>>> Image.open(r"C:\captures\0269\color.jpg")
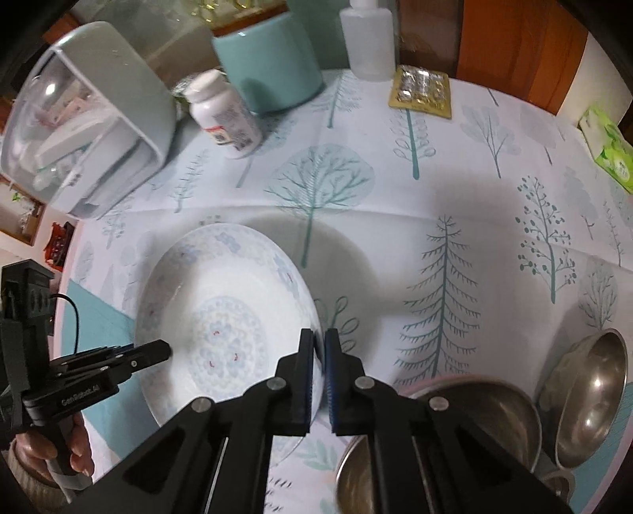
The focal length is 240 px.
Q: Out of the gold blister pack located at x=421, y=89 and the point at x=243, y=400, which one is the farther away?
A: The gold blister pack located at x=421, y=89
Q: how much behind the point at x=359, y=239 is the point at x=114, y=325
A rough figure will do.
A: 4 centimeters
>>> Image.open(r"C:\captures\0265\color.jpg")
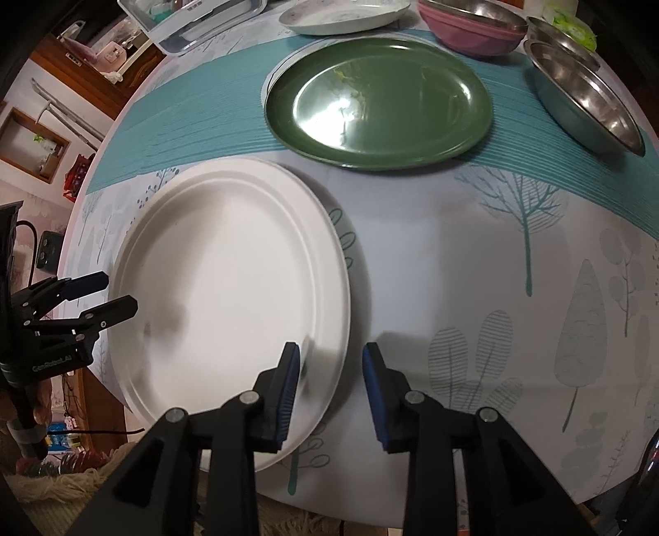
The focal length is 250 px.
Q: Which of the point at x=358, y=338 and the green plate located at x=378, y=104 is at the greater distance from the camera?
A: The green plate located at x=378, y=104
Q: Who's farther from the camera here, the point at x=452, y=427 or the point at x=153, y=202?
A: The point at x=153, y=202
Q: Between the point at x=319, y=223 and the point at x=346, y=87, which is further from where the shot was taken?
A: The point at x=346, y=87
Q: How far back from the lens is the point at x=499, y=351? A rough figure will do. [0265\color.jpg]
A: 12 centimeters
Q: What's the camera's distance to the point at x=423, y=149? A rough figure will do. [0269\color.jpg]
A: 19 centimeters
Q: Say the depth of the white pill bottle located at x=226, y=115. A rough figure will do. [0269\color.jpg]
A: 18 centimeters
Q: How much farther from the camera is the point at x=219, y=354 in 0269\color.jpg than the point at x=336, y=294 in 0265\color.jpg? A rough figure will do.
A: 4 centimeters
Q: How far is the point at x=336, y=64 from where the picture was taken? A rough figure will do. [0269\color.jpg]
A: 25 centimeters
